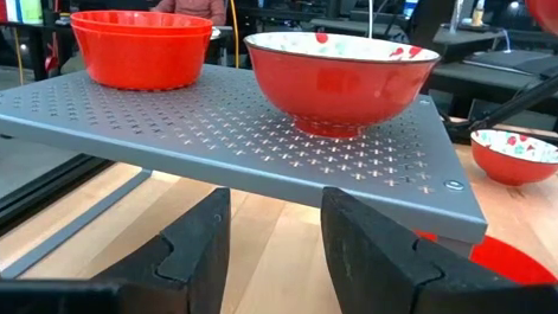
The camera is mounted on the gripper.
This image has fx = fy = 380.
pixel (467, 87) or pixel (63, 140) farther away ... pixel (467, 87)
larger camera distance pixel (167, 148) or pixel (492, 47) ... pixel (492, 47)
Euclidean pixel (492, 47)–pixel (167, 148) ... 156.0 cm
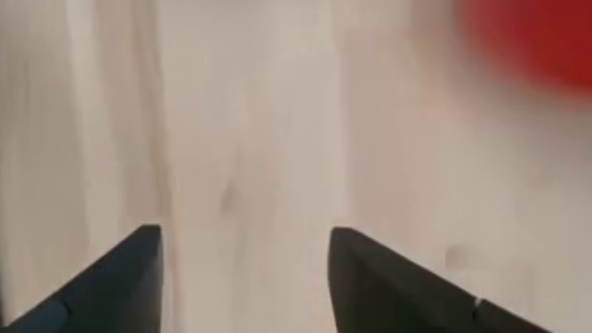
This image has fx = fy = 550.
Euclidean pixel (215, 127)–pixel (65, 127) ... 8.0 cm
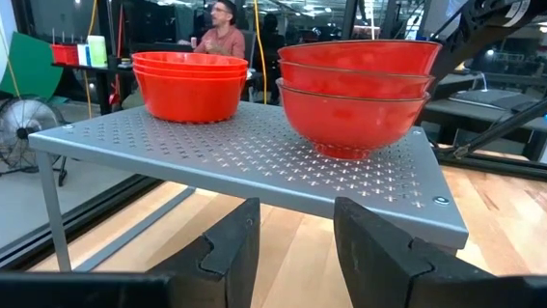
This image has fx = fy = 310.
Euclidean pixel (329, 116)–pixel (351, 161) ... 5.1 cm
